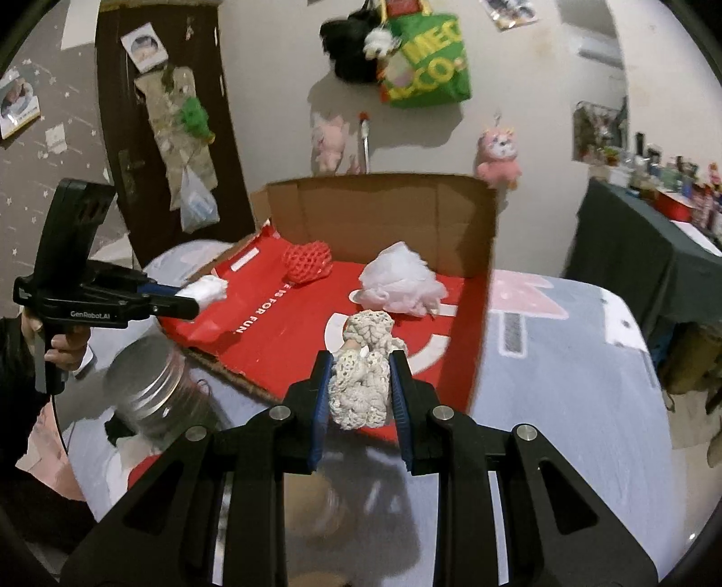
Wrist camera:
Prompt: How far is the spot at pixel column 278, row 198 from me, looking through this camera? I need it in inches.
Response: 16.9in

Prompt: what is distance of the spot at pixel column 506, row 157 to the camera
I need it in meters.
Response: 0.861m

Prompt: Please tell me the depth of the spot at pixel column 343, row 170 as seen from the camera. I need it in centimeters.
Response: 125.0cm

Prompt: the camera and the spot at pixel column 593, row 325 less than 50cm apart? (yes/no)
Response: yes

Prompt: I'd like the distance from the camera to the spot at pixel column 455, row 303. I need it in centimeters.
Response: 32.2cm

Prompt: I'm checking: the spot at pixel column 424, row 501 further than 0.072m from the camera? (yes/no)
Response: yes

